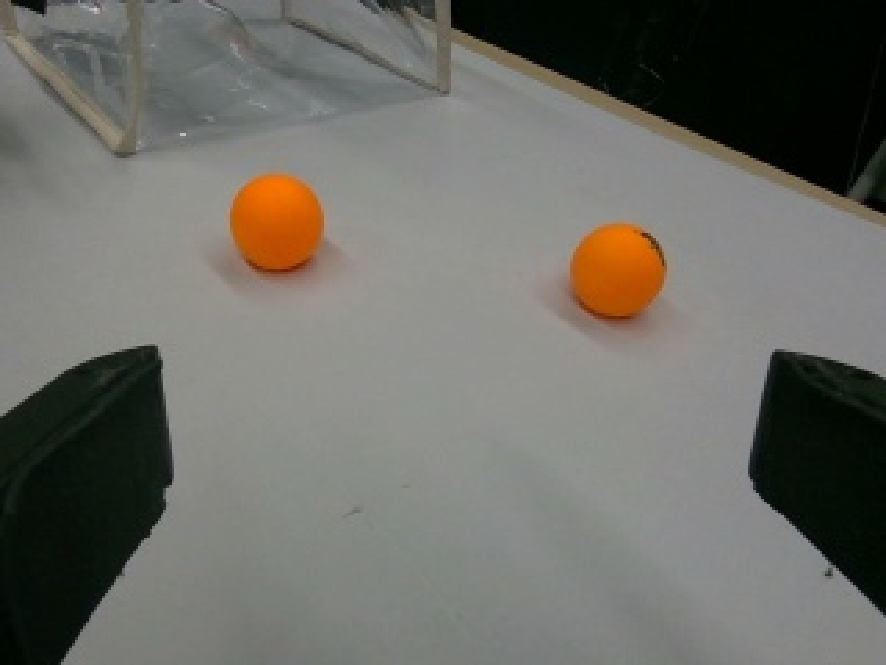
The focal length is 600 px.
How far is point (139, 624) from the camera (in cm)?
15.0
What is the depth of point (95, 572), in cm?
6.8
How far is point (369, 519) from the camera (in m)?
0.180
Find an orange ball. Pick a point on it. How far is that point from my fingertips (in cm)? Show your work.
Where the fingertips would meet: at (455, 377), depth ≈ 11.2 cm
Orange ball: at (278, 214), depth ≈ 24.6 cm
Ahead = object depth − fingertip depth = 24.6 − 11.2 = 13.4 cm
Right of the fingertips ≈ -6.2 cm
Down from the fingertips ≈ -5.7 cm
Straight-line distance = √(ahead² + right² + down²) = √(13.4² + (-6.2)² + (-5.7)²) = 15.8 cm
